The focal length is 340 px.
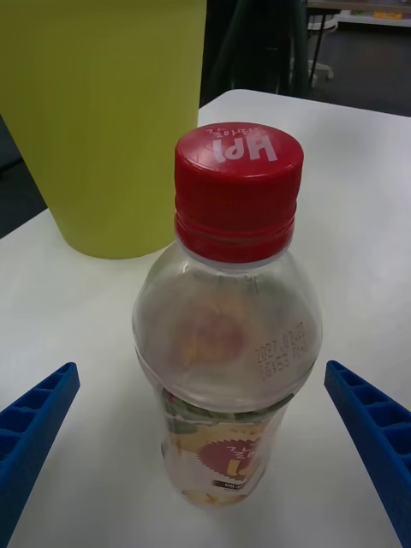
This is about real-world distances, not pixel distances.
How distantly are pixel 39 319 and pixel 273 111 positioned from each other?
60.7 centimetres

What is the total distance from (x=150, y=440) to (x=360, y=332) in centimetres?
19.5

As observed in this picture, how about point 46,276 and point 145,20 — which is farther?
point 46,276

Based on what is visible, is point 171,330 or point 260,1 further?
point 260,1

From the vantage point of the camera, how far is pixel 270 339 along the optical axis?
9.5 cm

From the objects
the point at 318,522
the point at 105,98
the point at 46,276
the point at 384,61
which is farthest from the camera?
the point at 384,61

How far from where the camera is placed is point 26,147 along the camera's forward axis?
282mm

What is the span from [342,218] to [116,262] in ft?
0.910

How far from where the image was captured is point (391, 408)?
4.58 inches

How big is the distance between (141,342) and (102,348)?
7.53 inches

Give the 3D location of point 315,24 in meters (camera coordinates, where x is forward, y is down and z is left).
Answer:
(3.035, -2.292, -1.013)

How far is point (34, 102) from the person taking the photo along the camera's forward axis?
0.784ft

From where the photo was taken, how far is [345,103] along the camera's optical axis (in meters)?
2.904

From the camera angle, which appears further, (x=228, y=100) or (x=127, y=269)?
(x=228, y=100)

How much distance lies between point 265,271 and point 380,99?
3581 millimetres

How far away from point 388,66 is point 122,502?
4664mm

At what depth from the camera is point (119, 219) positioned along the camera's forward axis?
32.6 centimetres

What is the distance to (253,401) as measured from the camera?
102mm

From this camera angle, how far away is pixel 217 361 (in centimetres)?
9.6

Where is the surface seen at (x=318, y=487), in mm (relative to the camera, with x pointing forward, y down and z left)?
(209, 133, -71)

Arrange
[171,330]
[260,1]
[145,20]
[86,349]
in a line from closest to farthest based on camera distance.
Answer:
[171,330], [145,20], [86,349], [260,1]

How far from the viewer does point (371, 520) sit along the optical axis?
0.197m

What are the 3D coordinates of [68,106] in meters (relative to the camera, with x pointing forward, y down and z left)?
(0.240, -0.122, 0.098)
